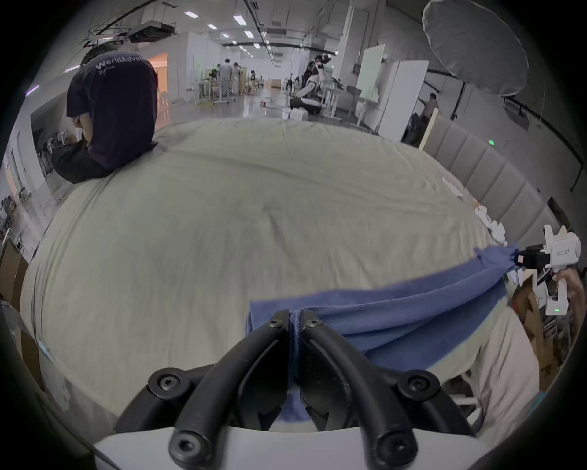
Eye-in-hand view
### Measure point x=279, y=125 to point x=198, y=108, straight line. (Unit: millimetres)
They're about 4696mm apart.

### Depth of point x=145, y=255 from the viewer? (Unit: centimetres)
21.2cm or so.

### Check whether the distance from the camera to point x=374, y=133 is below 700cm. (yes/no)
yes

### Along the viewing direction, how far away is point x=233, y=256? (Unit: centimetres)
I'd estimate 23.8cm.

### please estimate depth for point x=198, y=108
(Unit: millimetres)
That's 3418mm.

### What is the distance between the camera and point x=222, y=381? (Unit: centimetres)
Estimated at 4.4cm.

